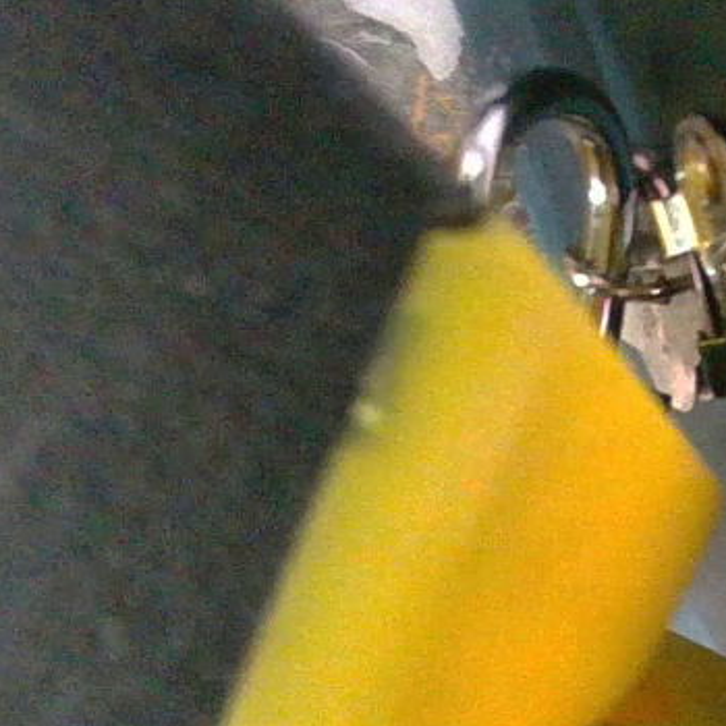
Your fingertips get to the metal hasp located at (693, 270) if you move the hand 1.9 centimetres right, 4.6 centimetres up and 0.5 centimetres back.
